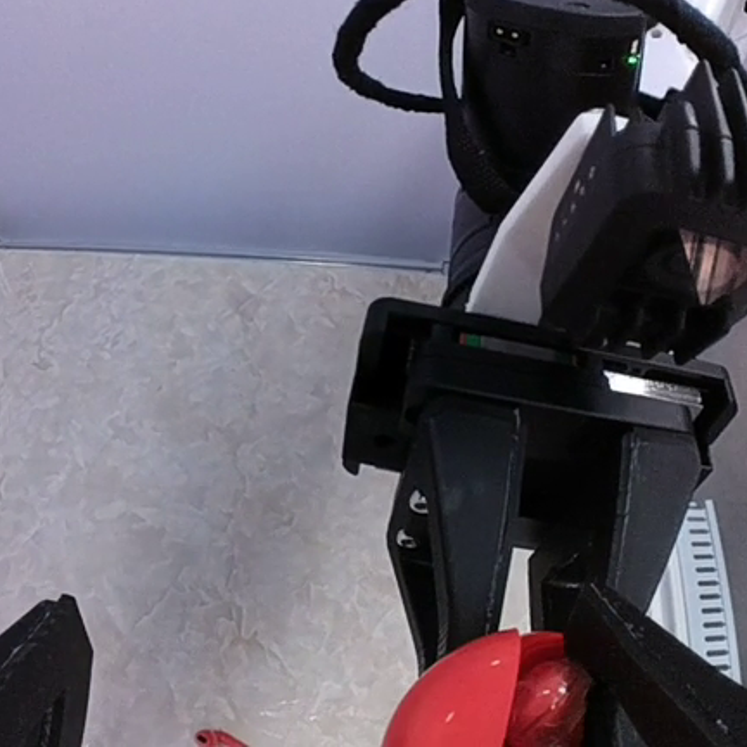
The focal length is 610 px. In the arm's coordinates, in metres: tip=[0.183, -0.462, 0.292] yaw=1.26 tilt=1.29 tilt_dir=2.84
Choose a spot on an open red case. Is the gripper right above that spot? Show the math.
Open red case: at (497, 704)
Where the gripper would land: below the image
Error right in the image ~ 0.025 m
Error up in the image ~ -0.016 m (as if seen from straight overhead; perspective puts the point's pixel above the landing spot)
Image right, in the arm's axes = (cos(yaw), sin(yaw)) = (cos(1.26), sin(1.26)) = (0.306, 0.952)
Image up, in the arm's axes = (-sin(yaw), cos(yaw)) = (-0.952, 0.306)
Move = error right * image right + error up * image up = 0.025 * (0.306, 0.952) + (-0.016) * (-0.952, 0.306) = (0.023, 0.019) m
Target = tip + move = (0.183, -0.462) + (0.023, 0.019) = (0.206, -0.443) m
Length of the move = sqrt(0.023**2 + 0.019**2) = 0.030 m
Lined up (within 0.02 m)? 0.030 >= 0.02, so no
